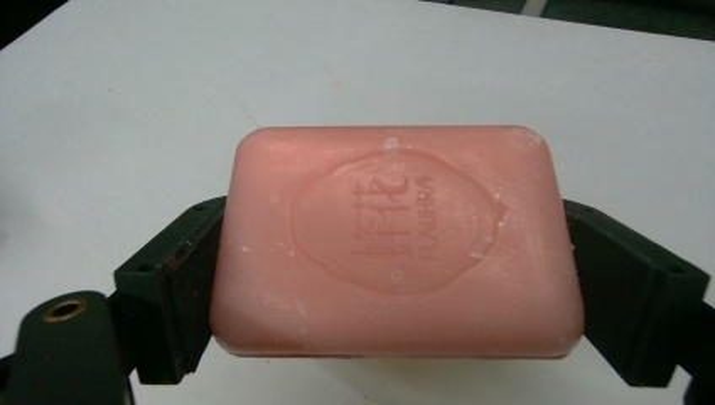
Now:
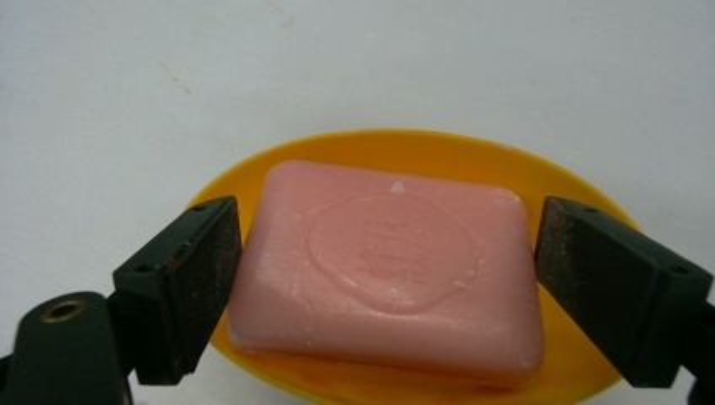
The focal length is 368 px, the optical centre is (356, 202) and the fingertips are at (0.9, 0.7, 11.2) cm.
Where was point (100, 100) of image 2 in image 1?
[192, 127]
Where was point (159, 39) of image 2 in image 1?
[240, 87]
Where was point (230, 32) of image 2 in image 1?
[294, 86]
